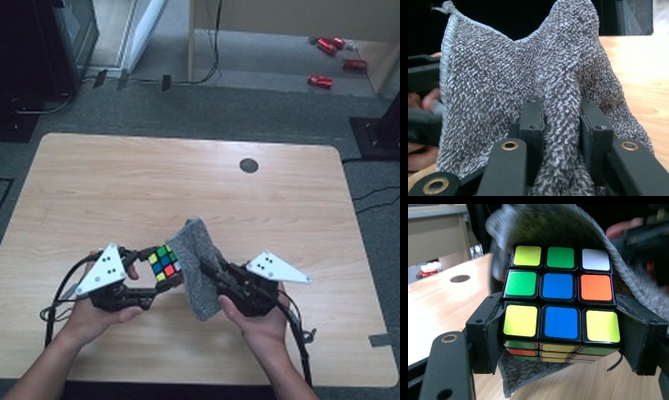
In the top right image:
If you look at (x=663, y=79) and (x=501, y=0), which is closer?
(x=663, y=79)

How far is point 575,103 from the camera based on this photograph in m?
0.087

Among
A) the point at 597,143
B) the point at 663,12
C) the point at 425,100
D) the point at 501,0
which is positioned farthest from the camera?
the point at 663,12

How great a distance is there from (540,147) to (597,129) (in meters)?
0.021

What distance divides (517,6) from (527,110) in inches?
49.56

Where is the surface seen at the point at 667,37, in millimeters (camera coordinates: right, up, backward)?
(270, 126, -428)

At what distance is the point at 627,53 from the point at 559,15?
0.352 metres

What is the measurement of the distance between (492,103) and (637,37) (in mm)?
474

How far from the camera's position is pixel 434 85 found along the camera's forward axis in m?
0.180

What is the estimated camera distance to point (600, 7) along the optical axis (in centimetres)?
130.4

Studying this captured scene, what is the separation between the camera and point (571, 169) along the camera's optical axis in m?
0.075

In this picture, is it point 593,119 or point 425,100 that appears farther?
point 425,100

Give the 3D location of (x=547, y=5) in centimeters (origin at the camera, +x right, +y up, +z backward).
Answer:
(6.1, 59.5, -133.0)

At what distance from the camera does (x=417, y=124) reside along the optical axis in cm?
11.9

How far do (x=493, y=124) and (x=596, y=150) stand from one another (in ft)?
0.156

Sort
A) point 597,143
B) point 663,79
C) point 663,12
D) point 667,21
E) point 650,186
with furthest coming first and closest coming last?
1. point 663,12
2. point 667,21
3. point 663,79
4. point 597,143
5. point 650,186

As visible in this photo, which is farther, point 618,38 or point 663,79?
point 618,38

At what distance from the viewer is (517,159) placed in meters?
0.062

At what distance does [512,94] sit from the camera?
4.27 inches

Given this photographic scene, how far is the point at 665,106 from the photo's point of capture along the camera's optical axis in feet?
0.888

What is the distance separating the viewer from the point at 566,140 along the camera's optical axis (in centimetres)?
7.9

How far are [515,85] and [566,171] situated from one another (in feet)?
0.182

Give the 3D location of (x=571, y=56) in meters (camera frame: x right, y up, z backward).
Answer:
(0.016, 0.019, -0.097)
